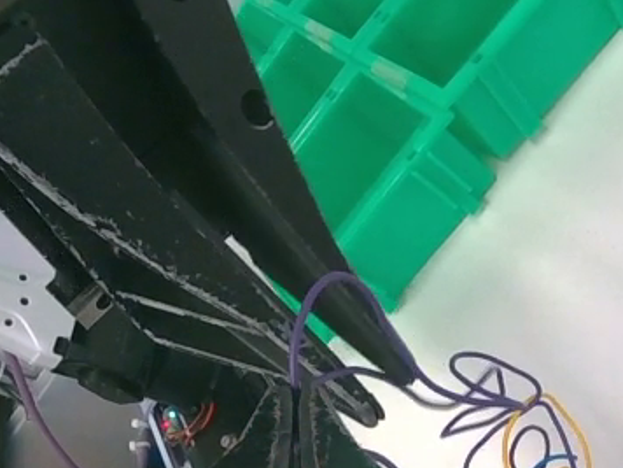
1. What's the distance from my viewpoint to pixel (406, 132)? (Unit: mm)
514 millimetres
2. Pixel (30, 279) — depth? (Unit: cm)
48.1 centimetres
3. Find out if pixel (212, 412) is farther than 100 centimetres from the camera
no
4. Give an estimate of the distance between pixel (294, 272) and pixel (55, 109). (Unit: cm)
6.7 centimetres
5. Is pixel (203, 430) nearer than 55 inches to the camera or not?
yes
